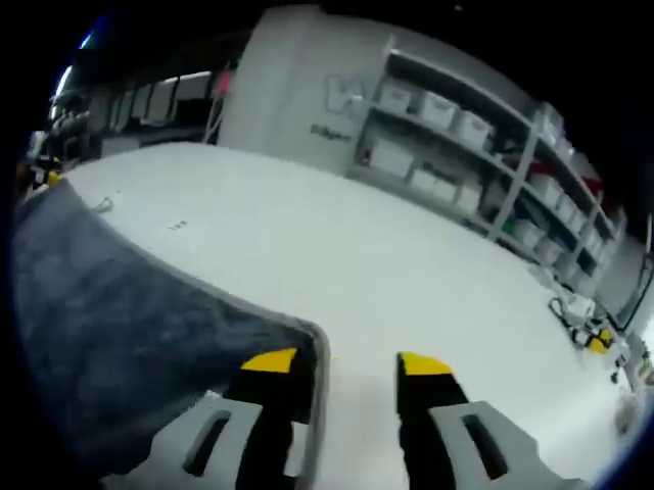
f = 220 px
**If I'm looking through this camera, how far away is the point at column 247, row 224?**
24.3 centimetres

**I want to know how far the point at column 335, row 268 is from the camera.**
20.8 centimetres

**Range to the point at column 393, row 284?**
20.8 centimetres

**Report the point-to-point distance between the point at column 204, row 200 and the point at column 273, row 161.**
41.3 centimetres

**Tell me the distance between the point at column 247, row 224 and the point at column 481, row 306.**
29.3 centimetres

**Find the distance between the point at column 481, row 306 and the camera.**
20.7 centimetres

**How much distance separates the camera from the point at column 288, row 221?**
27.5 centimetres

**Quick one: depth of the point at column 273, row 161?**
62.6 centimetres

